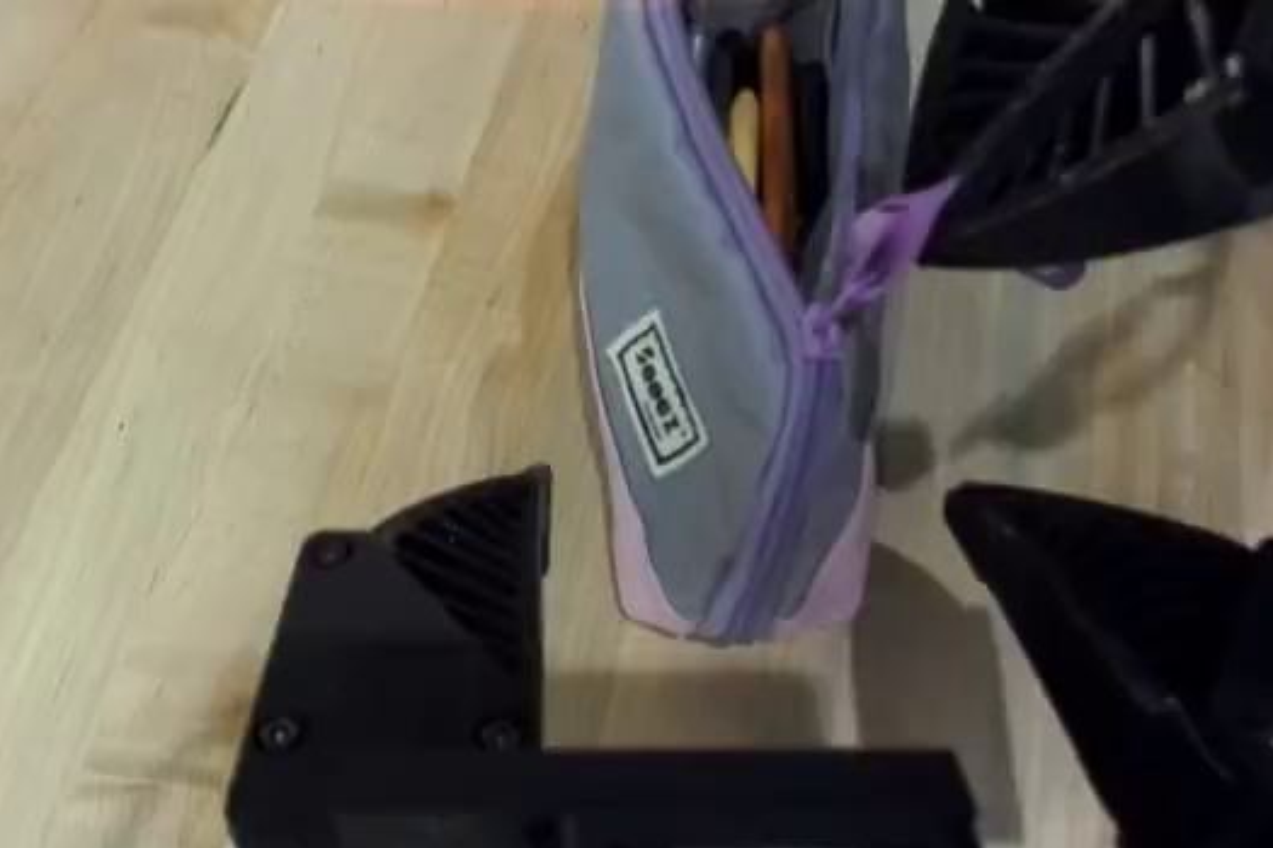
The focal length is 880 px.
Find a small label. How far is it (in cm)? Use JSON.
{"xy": [665, 415], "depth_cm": 22.8}
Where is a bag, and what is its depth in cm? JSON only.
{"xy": [735, 340], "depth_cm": 20.4}
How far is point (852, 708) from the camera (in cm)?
25.6
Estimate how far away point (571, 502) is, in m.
0.275
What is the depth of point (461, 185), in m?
0.318
